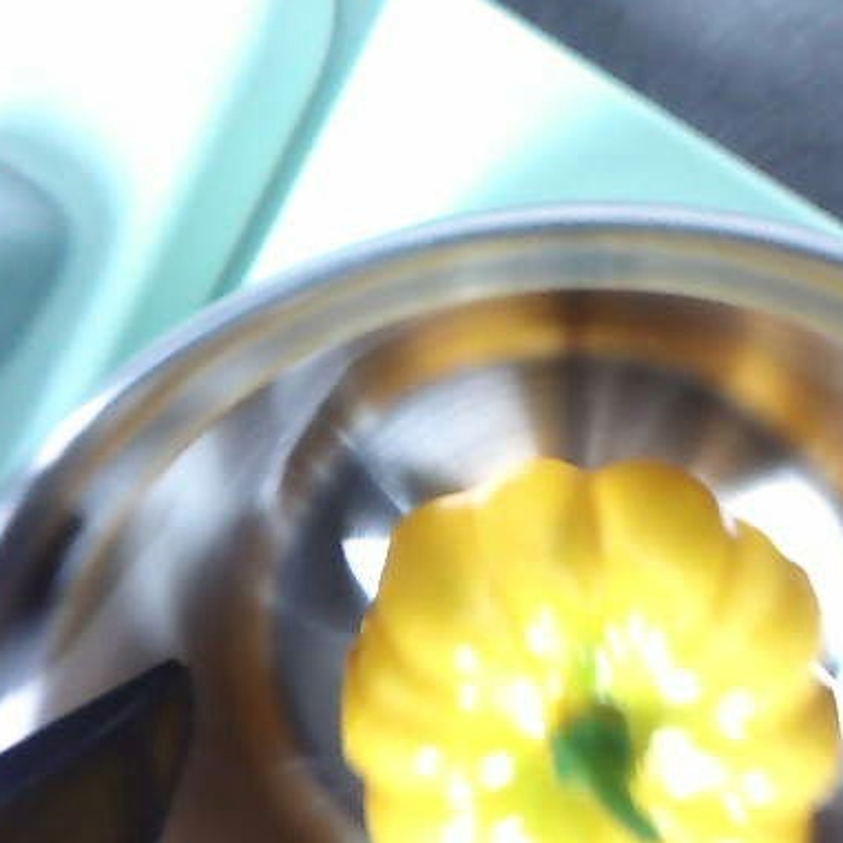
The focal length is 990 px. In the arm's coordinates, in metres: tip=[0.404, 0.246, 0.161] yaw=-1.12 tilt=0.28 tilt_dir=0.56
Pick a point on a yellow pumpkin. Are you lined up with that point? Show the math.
Yellow pumpkin: pixel (585, 700)
Where the gripper would land: (569, 653)
Gap right in the picture ≈ 0.002 m
Gap up in the picture ≈ -0.007 m
Picture right, in the arm's axes = (cos(yaw), sin(yaw)) = (cos(-1.12), sin(-1.12)) = (0.436, -0.900)
Picture up, in the arm's axes = (-sin(yaw), cos(yaw)) = (0.900, 0.436)
Move = gap right * picture right + gap up * picture up = 0.002 * (0.436, -0.900) + (-0.007) * (0.900, 0.436) = (-0.005, -0.005) m
Goal = tip + move = (0.404, 0.246) + (-0.005, -0.005) = (0.399, 0.241) m
Length of the move = sqrt((-0.005)^2 + (-0.005)^2) = 0.007 m
Lined up (within 0.02 m)? 0.007 < 0.02, so yes
